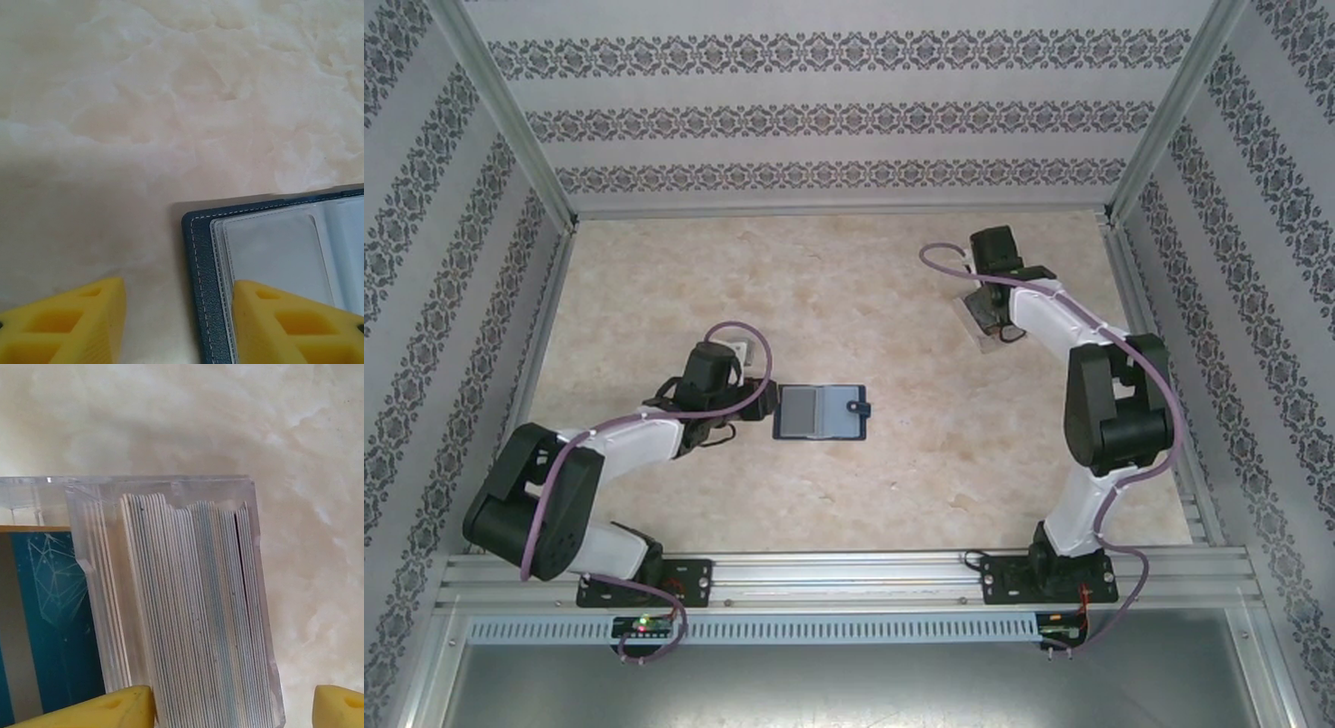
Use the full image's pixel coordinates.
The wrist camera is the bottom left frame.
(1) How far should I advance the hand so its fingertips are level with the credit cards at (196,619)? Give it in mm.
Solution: About 11 millimeters, forward only.
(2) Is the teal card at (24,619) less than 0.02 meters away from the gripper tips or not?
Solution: no
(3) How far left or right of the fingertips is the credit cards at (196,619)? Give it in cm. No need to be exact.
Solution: From here, 1 centimeter left.
